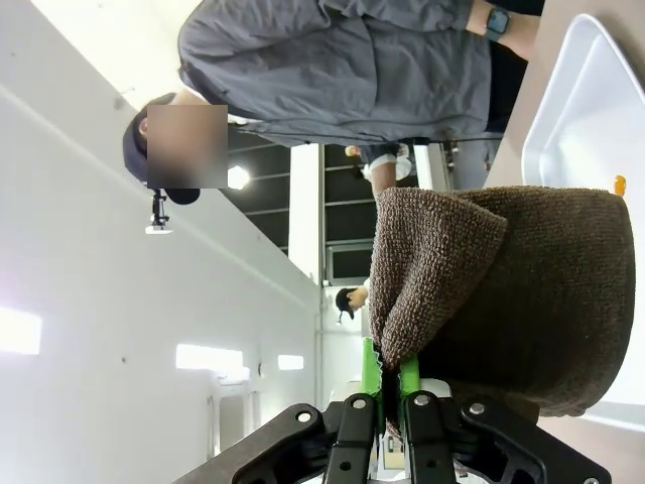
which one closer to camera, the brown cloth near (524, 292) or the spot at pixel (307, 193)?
the brown cloth near (524, 292)
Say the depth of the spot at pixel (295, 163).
approximately 673.3 centimetres
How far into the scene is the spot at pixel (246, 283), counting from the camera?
approximately 365.1 centimetres
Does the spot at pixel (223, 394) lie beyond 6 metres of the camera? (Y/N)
N
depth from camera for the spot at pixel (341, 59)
approximately 54.6 centimetres
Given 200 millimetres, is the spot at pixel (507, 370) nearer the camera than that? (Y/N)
Y
